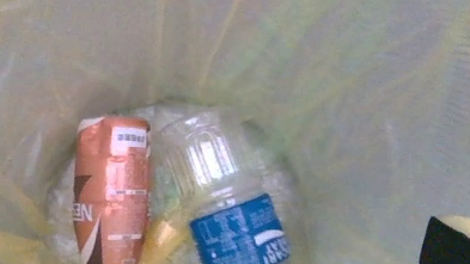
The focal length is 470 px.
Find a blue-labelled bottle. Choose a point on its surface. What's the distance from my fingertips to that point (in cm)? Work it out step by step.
Where the fingertips would meet: at (196, 241), depth ≈ 9.4 cm
Blue-labelled bottle: at (237, 231), depth ≈ 31.5 cm
Forward = object depth − fingertip depth = 31.5 − 9.4 = 22.1 cm
Right of the fingertips ≈ 3.0 cm
Down from the fingertips ≈ 7.5 cm
Total distance = √(forward² + right² + down²) = √(22.1² + 3.0² + 7.5²) = 23.5 cm
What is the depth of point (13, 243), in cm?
29.7
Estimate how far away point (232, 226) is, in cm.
31.7
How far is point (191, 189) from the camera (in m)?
0.373
